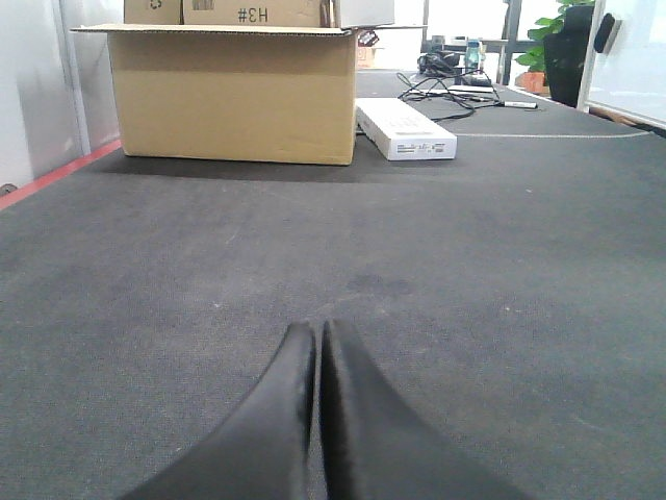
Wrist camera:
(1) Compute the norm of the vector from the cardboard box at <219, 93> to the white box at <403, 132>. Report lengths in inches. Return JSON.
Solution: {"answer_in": 14.9}
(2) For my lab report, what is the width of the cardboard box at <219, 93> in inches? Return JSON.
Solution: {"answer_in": 9.7}
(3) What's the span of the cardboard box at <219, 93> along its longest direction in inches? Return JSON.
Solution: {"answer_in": 17.7}
